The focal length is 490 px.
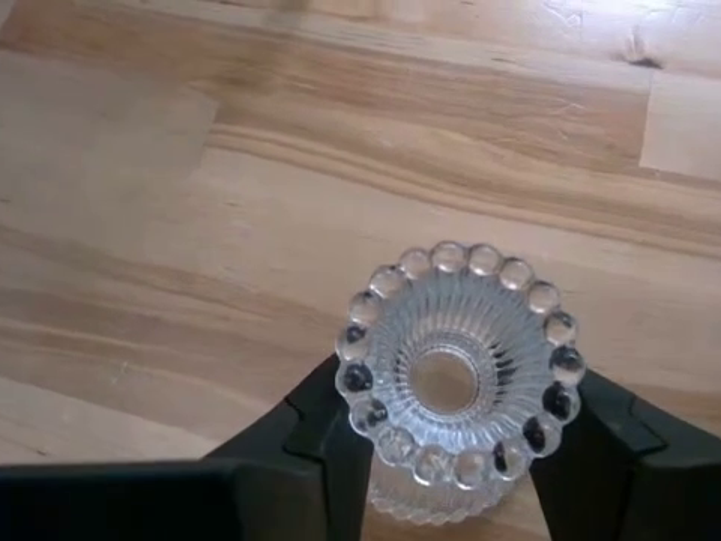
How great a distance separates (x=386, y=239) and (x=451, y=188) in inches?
1.28

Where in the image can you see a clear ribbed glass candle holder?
(454, 382)

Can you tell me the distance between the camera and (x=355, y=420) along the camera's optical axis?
7.5cm

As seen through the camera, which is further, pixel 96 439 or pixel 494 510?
pixel 96 439

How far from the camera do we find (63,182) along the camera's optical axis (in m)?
0.214

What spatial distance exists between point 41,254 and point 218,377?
3.63 inches

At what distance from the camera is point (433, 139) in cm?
19.5

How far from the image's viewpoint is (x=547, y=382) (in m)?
0.078

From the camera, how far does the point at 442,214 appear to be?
0.608 ft

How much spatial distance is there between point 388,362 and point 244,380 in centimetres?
10.7

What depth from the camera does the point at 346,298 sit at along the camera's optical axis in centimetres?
18.2

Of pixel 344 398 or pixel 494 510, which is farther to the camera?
pixel 494 510

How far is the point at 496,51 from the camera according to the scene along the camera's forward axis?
20.3 centimetres

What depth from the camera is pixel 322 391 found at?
0.256 ft

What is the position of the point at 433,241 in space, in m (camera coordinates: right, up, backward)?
(0.028, 0.011, -0.183)

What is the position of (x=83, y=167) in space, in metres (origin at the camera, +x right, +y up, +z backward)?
(-0.116, 0.043, -0.215)

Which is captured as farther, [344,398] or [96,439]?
[96,439]
